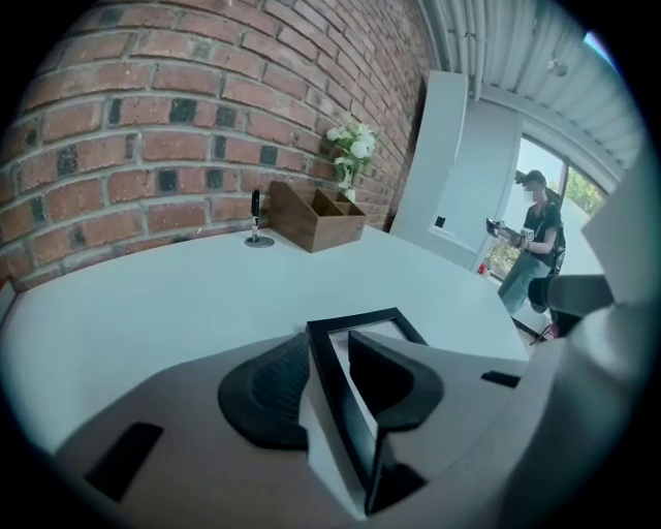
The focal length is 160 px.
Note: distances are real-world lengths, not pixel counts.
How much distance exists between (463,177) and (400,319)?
2.373 meters

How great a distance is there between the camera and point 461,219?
64.43 inches

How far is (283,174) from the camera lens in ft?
1.097

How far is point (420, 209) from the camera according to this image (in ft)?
2.974

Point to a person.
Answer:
(532, 248)

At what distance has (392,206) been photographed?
1.091m

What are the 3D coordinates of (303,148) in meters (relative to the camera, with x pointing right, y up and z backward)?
(-0.063, 0.281, -0.337)

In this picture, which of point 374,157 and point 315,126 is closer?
point 315,126

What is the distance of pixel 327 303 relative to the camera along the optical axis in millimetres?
185

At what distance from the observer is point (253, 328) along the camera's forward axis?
0.436ft

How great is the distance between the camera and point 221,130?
191 millimetres

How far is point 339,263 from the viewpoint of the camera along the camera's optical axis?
0.279 metres

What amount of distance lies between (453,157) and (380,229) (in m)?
0.686

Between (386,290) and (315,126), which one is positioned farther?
(315,126)

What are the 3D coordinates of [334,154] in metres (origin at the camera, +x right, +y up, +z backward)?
(0.017, 0.326, -0.425)

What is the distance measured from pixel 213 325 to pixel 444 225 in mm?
2418

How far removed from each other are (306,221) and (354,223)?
13.6cm

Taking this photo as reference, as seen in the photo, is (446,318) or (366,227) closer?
(446,318)
